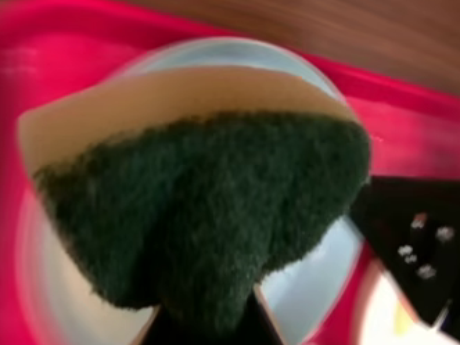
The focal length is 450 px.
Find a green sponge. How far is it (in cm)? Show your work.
Pixel: (196, 202)
Edge pixels: (190, 118), (242, 312)
Apparent size = sqrt((242 - 190)^2 + (312 - 118)^2) = 201 px
Physical size ≈ 3.2 cm
Depth = focal length * physical size / apparent size = 450 * 3.2 / 201 = 7.2 cm
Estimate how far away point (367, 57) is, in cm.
27.6
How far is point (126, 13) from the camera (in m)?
0.181
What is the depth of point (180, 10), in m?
0.210
